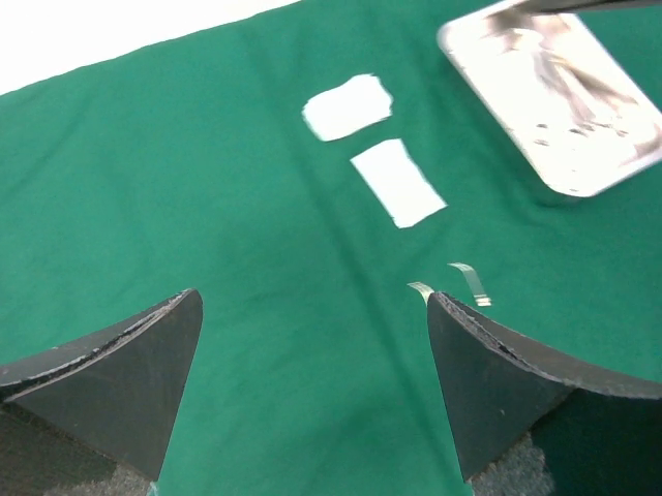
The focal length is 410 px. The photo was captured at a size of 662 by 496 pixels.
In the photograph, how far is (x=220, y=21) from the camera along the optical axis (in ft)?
1.613

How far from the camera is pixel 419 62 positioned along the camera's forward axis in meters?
0.484

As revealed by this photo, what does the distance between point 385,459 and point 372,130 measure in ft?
1.085

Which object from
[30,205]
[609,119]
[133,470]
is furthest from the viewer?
[609,119]

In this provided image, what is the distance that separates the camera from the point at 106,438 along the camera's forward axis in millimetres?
87

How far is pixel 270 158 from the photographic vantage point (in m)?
0.435

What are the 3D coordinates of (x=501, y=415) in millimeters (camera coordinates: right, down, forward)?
(37, 35, 87)

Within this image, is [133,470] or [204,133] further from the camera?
[204,133]

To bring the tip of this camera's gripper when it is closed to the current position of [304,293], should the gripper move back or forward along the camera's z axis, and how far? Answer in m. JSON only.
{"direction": "forward", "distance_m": 0.242}

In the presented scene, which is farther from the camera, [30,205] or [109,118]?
[109,118]

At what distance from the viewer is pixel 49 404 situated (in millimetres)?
70

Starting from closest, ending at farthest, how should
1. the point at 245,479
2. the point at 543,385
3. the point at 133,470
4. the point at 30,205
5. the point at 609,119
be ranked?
1. the point at 543,385
2. the point at 133,470
3. the point at 245,479
4. the point at 30,205
5. the point at 609,119

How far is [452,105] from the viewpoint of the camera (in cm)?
46.7

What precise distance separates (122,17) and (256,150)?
0.249 m

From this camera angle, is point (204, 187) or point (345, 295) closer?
point (345, 295)

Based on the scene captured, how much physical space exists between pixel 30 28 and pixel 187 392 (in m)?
0.459

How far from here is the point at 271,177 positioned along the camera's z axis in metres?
0.428

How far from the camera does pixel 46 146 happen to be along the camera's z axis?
426mm

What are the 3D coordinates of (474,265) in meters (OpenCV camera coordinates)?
(0.146, 0.012, 0.409)

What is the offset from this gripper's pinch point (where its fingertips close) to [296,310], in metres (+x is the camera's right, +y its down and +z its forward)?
(-0.026, 0.038, 0.236)

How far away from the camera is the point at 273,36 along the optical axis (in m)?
0.486

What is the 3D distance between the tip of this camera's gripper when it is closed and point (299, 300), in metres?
0.242

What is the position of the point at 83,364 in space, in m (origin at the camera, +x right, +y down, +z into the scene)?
(-0.050, 0.023, 0.081)

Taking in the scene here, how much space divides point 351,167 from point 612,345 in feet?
1.029

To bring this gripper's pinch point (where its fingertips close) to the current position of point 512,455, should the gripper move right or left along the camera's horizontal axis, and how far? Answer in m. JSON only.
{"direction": "right", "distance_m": 0.042}

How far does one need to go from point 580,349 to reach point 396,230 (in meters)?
0.211

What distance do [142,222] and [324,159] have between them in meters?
0.198
